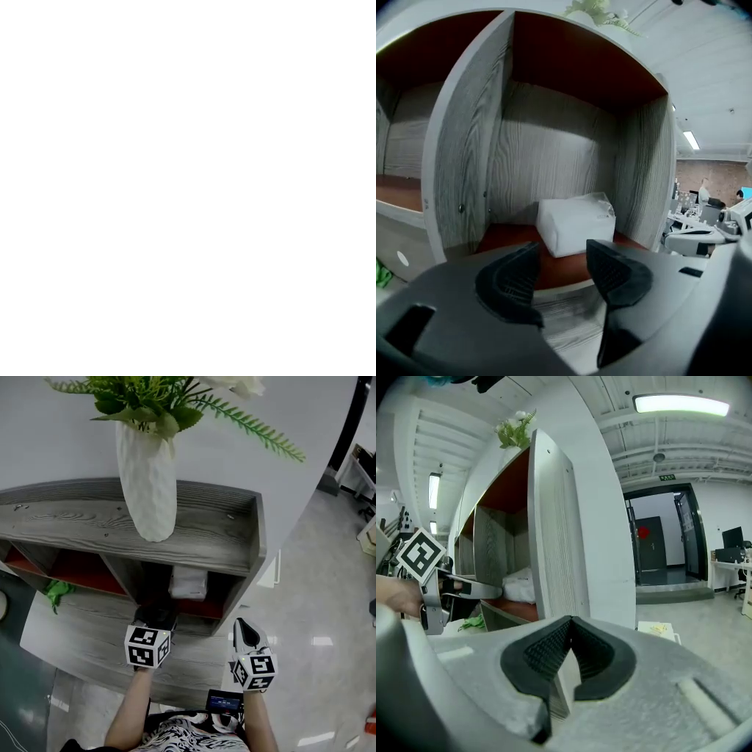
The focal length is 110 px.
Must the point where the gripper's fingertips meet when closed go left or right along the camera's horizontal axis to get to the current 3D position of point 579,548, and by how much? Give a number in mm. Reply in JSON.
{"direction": "right", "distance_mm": 28}

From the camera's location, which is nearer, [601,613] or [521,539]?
[601,613]

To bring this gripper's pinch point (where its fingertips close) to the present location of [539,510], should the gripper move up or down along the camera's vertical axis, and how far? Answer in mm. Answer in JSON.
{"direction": "up", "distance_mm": 114}

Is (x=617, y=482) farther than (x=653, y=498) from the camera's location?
No

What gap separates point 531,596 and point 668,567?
4.692 m

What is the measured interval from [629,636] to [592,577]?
0.160 metres

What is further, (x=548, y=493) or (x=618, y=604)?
(x=618, y=604)

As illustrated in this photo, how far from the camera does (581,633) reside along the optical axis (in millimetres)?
86

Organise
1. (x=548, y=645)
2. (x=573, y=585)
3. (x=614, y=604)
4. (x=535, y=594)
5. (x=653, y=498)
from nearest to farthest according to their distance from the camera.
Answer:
(x=548, y=645) → (x=535, y=594) → (x=573, y=585) → (x=614, y=604) → (x=653, y=498)

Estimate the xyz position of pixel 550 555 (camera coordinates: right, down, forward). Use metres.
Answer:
(-0.017, -0.010, 0.135)

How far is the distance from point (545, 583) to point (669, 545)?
456.4 centimetres

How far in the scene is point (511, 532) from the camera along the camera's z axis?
35.7 centimetres

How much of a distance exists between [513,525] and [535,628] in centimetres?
36.7

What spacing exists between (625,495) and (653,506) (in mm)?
1464

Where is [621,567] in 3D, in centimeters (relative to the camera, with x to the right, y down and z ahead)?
(10.4, 0.8, 18.8)

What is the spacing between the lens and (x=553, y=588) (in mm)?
135

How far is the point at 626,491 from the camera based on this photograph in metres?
2.273

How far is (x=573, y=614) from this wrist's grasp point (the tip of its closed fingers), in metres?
0.067

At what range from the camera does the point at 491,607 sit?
0.213m

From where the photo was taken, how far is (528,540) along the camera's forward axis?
320 mm

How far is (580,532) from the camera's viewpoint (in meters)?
0.217

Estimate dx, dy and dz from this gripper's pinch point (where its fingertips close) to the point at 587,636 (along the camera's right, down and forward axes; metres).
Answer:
(0.017, 0.006, -0.030)

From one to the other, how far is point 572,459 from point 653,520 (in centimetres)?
453.5

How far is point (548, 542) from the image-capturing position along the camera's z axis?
0.435 ft

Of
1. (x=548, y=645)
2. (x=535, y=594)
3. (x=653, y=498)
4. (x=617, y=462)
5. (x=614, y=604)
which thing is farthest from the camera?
(x=653, y=498)

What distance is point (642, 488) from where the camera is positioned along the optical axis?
201.0cm

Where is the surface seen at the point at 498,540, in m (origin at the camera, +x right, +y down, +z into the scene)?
(-0.203, -0.073, 0.319)
